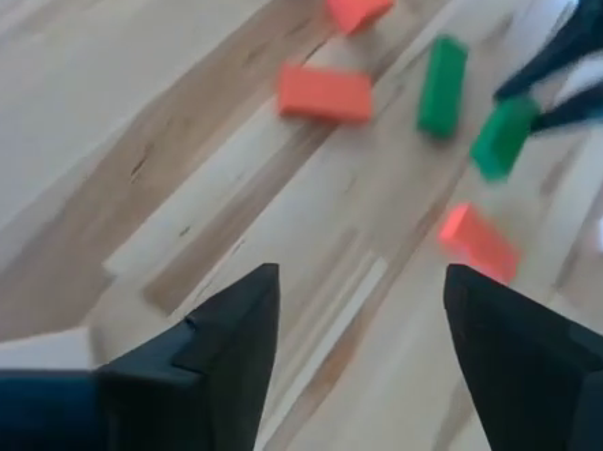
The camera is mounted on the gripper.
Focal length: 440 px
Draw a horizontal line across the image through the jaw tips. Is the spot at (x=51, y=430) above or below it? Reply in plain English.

The spot at (x=51, y=430) appears below the jaw tips in the image.

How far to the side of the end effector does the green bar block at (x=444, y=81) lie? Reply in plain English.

For the fingers to line up with the green bar block at (x=444, y=81), the hand should shift 7.4 centimetres to the right.

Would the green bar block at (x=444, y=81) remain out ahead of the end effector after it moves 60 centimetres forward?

no

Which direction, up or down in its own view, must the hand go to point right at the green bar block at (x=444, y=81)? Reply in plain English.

For the jaws to point directly at the green bar block at (x=444, y=81), the camera frame direction is up.

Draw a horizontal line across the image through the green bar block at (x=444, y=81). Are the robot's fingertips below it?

Yes.

